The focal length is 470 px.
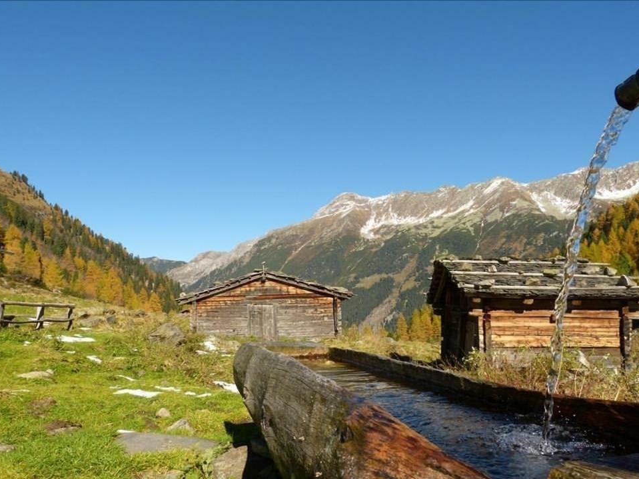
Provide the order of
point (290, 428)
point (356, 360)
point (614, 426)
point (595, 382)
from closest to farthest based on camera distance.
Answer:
point (290, 428) < point (614, 426) < point (595, 382) < point (356, 360)

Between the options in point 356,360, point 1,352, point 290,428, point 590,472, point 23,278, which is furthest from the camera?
point 23,278

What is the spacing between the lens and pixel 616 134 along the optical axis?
3955 millimetres

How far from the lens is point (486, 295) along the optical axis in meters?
16.2

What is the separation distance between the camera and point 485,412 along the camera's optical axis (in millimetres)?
6991

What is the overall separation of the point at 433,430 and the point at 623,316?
1443 centimetres

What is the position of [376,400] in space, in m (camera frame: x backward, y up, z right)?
(-9.10, -3.13, 1.09)

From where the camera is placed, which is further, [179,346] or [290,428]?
[179,346]

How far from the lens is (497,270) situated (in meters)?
18.4

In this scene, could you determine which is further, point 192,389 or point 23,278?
point 23,278

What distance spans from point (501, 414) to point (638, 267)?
90.2 meters

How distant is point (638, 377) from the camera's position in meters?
8.82

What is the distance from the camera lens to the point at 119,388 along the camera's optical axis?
961 centimetres

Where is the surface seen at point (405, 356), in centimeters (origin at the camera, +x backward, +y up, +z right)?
(-2199, -549, 401)

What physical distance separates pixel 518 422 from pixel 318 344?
53.6ft

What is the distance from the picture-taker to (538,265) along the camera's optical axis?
1920 centimetres

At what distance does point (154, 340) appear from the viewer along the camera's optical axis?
1675cm

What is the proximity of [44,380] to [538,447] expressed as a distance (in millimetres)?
9111

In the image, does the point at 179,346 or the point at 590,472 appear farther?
the point at 179,346

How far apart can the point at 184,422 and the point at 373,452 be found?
5379mm

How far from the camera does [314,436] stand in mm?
3456

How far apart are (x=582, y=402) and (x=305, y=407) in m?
3.50

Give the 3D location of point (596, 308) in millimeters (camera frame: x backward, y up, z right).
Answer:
(-17469, -2542, 10210)
